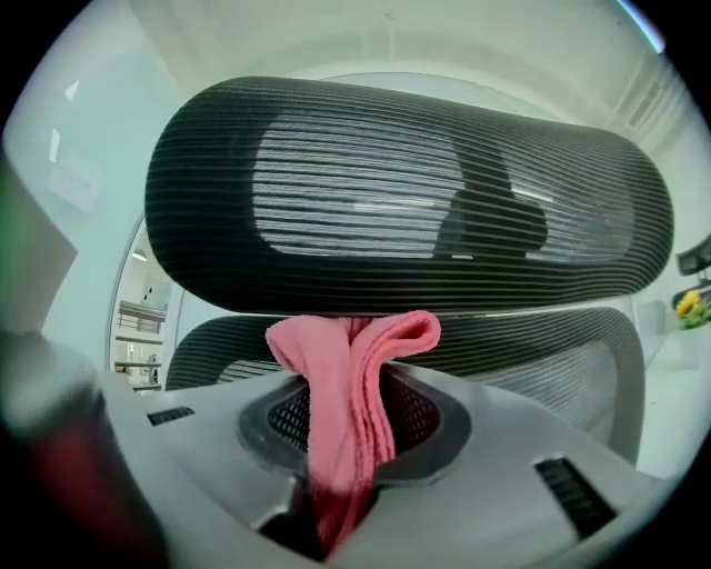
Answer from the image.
camera range to the surface at [257, 327]	13 centimeters
distance from camera to the surface at [413, 379]	8 centimeters
farthest of the surface at [223, 370] and the surface at [266, 387]	The surface at [223, 370]
camera depth of the surface at [240, 326]	13 centimeters
estimated depth of the surface at [277, 378]	8 centimeters
distance from camera to the surface at [481, 183]	8 centimeters
the surface at [413, 379] → the surface at [266, 387] length	7 centimeters
